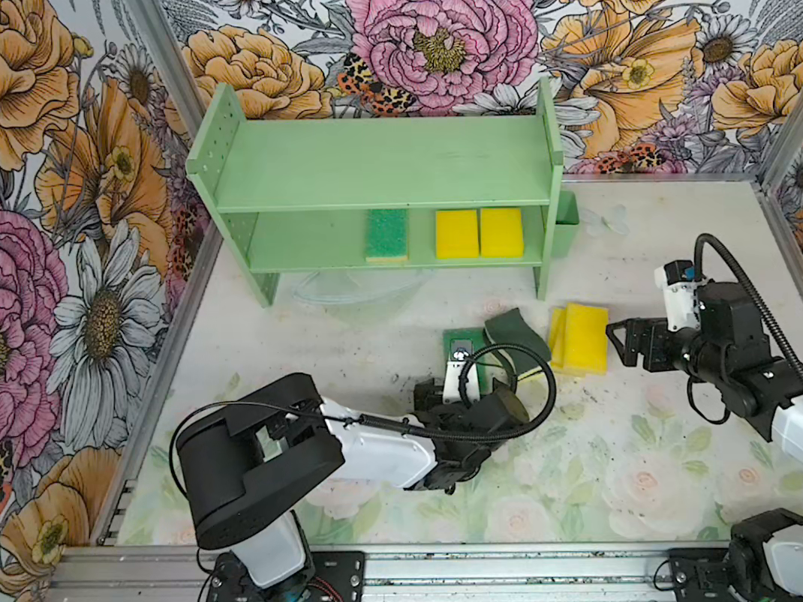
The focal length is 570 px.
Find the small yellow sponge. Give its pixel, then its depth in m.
(456, 231), 0.951 m
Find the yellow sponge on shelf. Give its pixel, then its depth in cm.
(501, 228), 95.6 cm
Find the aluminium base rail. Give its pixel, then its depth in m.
(556, 592), 0.746 m
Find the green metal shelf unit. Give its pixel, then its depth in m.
(279, 214), 1.013 m
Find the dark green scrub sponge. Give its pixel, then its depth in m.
(510, 323), 0.962 m
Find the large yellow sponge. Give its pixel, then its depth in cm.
(578, 348), 91.6 cm
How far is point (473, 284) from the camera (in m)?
1.071
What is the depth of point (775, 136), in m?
1.217
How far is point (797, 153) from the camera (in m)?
1.195
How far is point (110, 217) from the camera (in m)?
0.886
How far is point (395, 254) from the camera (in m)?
0.931
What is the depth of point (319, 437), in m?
0.470
